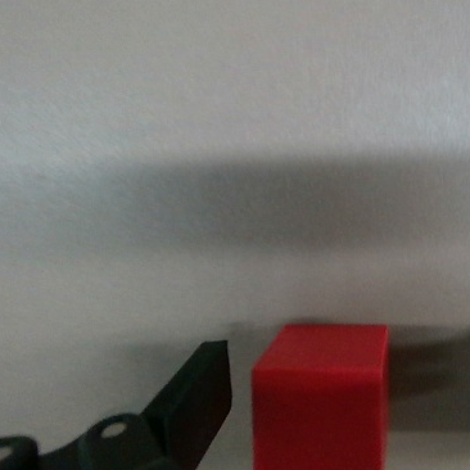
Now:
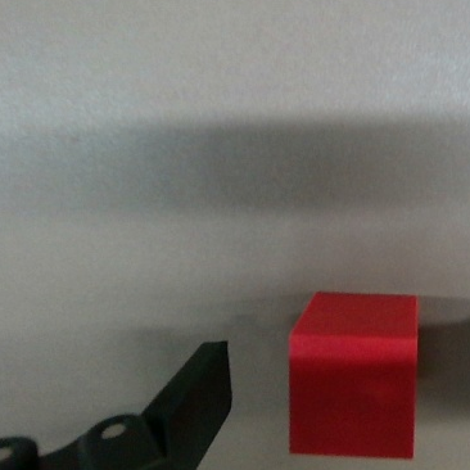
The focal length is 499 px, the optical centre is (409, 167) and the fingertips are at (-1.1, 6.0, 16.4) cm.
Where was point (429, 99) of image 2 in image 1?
[394, 129]
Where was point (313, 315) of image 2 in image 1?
[279, 346]
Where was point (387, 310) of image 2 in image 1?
[355, 339]
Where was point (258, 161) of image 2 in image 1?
[241, 199]
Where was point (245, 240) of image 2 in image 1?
[235, 274]
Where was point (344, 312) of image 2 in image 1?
[315, 340]
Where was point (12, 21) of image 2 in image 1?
out of view
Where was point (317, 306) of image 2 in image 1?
[284, 337]
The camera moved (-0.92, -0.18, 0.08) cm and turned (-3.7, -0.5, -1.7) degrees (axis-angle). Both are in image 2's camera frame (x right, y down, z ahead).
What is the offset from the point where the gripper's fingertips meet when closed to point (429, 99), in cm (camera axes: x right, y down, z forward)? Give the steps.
Match in image 1: (394, 129)
Lens distortion: small
With the camera's turn undone = (394, 129) rotated by (3.7, 0.5, 1.7) degrees = (400, 96)
Disparity in x = 400 - 429 = -29 px
Pixels from centre = 400 - 409 = -9 px
Depth = (focal length * move right - pixels from centre * move ahead) / disparity = (499 * (-0.92) - (-9) * 0.08) / (-29) = (-459.08 - (-0.72)) / (-29) = -458.36 / (-29) = 15.8 cm
Right of the camera = (x - centre x) * depth / focal length = (429 - 409) * 15.8 / 499 = 0.6 cm
Down from the camera = (y - centre y) * depth / focal length = (99 - 167) * 15.8 / 499 = -2.2 cm
Offset = (right, down, depth) - fingertips = (0.6, -2.2, 15.8) - (-1.1, 6.0, 16.4) = (1.7, -8.2, -0.6) cm
Between the fingers? no
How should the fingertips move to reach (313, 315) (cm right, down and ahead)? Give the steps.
Match in image 1: (279, 346)
Lens distortion: small
With the camera's turn undone = (279, 346) rotated by (3.7, 0.5, 1.7) degrees = (282, 306)
Disparity in x = 282 - 313 = -31 px
Pixels from centre = 282 - 409 = -127 px
Depth = (focal length * move right - pixels from centre * move ahead) / disparity = (499 * (-0.92) - (-127) * 0.08) / (-31) = (-459.08 - (-10.16)) / (-31) = -448.92 / (-31) = 14.5 cm
Right of the camera = (x - centre x) * depth / focal length = (313 - 409) * 14.5 / 499 = -2.8 cm
Down from the camera = (y - centre y) * depth / focal length = (315 - 167) * 14.5 / 499 = 4.3 cm
Offset = (right, down, depth) - fingertips = (-2.8, 4.3, 14.5) - (-1.1, 6.0, 16.4) = (-1.7, -1.7, -1.9) cm
Between the fingers? no
